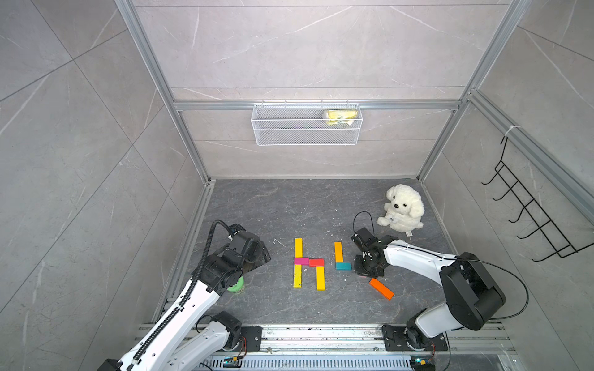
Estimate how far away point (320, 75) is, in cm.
85.9
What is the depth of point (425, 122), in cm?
102.1
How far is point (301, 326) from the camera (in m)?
0.786
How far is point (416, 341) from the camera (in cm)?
65.3
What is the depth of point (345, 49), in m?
0.789
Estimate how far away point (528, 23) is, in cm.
69.5
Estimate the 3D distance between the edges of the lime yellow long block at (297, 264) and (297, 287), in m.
0.088
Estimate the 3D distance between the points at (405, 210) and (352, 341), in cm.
52.0
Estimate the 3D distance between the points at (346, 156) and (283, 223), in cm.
47.3
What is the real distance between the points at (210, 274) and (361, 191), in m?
0.875
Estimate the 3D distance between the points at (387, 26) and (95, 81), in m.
0.883
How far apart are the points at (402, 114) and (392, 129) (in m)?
0.076
